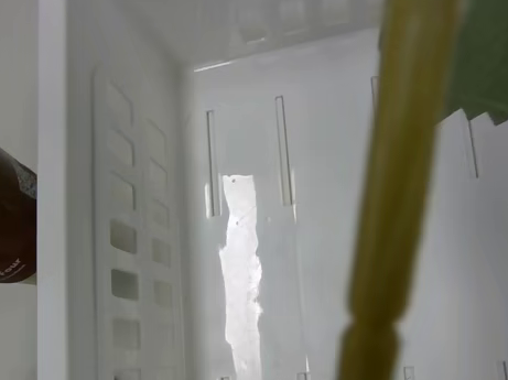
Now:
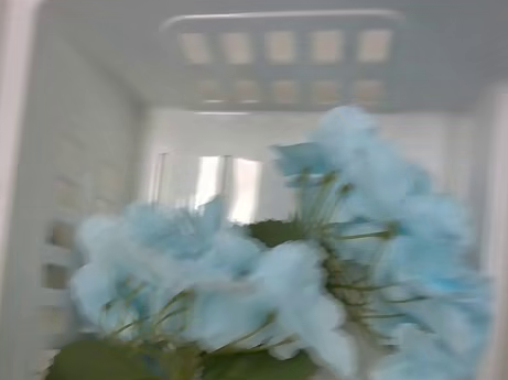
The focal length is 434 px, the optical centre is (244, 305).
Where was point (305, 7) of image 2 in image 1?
out of view
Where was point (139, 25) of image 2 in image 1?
out of view
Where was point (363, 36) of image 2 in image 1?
out of view
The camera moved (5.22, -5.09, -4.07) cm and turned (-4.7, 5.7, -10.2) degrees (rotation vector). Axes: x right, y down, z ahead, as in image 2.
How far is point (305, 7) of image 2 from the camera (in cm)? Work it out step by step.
In image 1: out of view, so can't triangulate
Estimated depth ≈ 21.5 cm
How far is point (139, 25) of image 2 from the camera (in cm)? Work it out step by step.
In image 1: out of view, so can't triangulate
Estimated depth ≈ 23.9 cm
